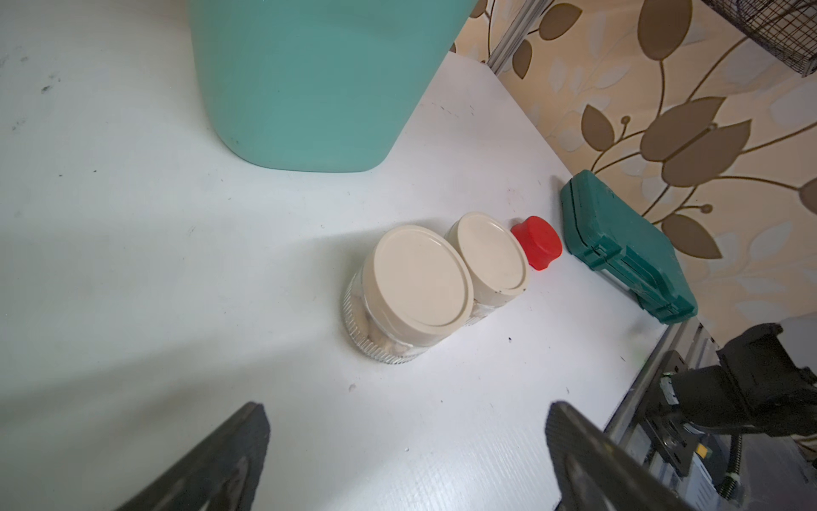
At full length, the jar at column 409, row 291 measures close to 9.9 centimetres.
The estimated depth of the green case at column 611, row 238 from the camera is 42.9 centimetres.
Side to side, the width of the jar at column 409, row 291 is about 7.0 centimetres.
